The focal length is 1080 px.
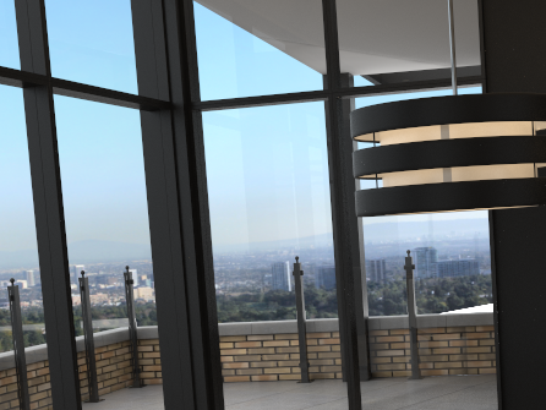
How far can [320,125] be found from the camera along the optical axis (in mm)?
5360

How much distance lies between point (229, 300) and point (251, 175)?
64 centimetres

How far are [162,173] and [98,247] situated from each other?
2.51 feet

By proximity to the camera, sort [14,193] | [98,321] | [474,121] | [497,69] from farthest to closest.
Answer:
[497,69]
[98,321]
[14,193]
[474,121]

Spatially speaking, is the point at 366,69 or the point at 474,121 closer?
the point at 474,121

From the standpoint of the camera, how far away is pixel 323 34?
535 centimetres

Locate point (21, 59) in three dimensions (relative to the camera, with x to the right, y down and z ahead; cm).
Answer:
(-96, -55, 438)

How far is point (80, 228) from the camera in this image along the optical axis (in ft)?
15.3

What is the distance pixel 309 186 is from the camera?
538 centimetres

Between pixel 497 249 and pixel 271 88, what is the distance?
53.8 inches

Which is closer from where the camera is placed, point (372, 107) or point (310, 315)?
point (372, 107)

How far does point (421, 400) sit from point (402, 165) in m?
2.89

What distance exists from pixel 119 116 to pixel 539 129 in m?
2.64

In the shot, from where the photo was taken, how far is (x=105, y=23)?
16.6 feet

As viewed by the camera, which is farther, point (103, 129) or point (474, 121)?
point (103, 129)

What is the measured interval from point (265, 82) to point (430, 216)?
1052 mm

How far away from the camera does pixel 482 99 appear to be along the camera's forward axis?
2.48 m

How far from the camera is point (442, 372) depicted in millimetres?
5158

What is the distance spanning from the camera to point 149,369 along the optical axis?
514cm

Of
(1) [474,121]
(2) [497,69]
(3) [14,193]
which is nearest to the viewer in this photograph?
(1) [474,121]

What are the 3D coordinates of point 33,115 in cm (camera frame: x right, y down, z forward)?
(-93, -34, 442)

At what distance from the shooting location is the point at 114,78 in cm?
507

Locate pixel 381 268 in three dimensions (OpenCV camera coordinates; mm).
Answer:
(528, 308, 5258)
